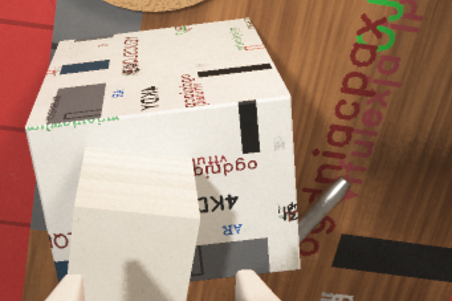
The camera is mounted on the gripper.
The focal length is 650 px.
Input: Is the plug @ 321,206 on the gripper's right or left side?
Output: Right.
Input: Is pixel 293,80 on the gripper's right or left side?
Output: Right.
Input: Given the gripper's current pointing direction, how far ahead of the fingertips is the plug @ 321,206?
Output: Around 14.1 centimeters.
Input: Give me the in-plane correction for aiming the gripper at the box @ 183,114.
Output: 0.8 centimeters to the right; 1.5 centimeters up.
